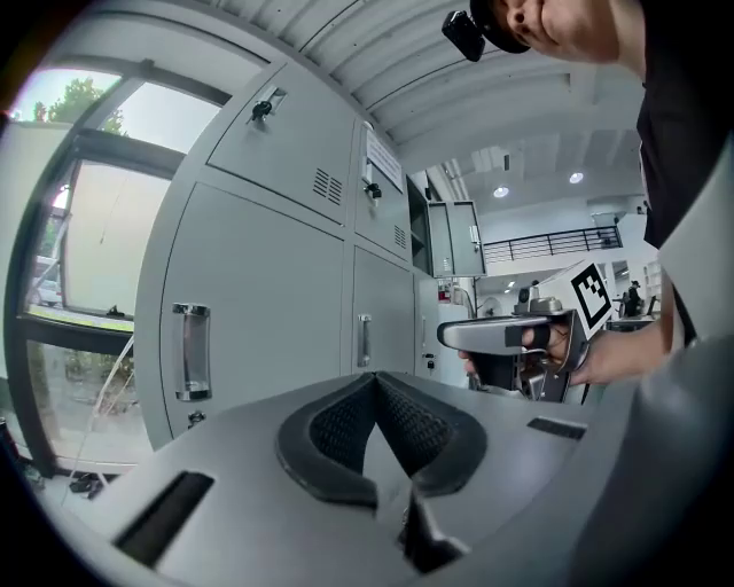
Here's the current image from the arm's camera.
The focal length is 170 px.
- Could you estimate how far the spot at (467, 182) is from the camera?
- The spot at (467, 182) sits about 398.8 cm away.
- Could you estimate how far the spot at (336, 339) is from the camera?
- The spot at (336, 339) sits about 30.0 cm away.
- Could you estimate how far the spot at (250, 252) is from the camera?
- The spot at (250, 252) sits about 19.8 cm away.
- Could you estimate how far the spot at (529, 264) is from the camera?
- The spot at (529, 264) sits about 384.6 cm away.
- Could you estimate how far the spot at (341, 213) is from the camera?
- The spot at (341, 213) sits about 33.7 cm away.
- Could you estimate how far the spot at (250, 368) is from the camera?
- The spot at (250, 368) sits about 18.3 cm away.
